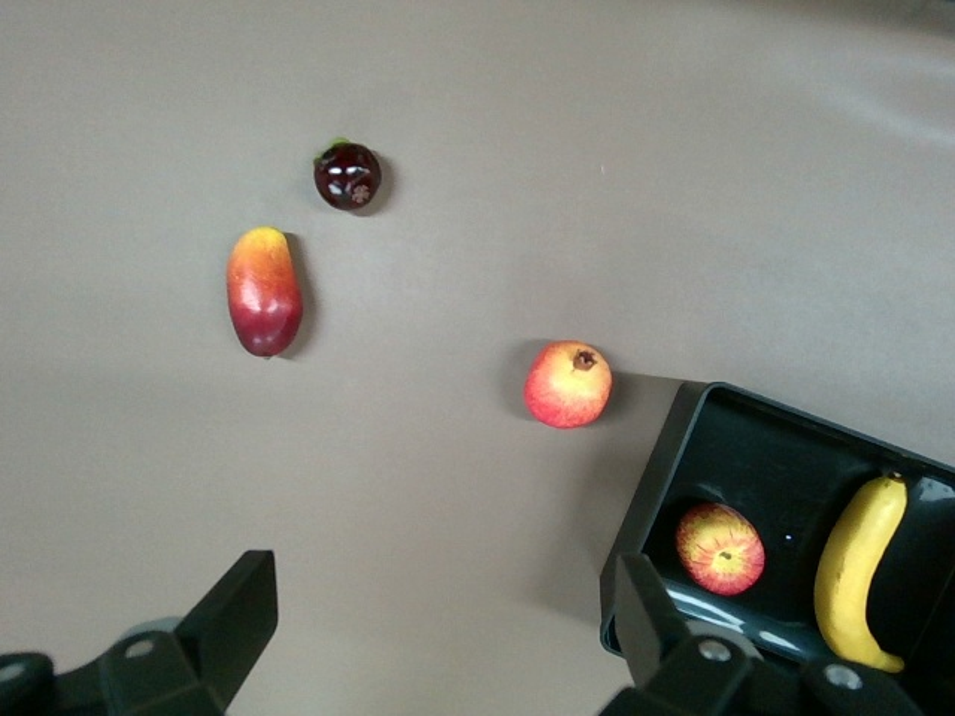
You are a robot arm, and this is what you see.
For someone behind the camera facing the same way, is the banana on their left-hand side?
no

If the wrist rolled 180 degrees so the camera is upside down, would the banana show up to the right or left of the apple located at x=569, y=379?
left

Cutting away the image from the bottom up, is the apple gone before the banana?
no

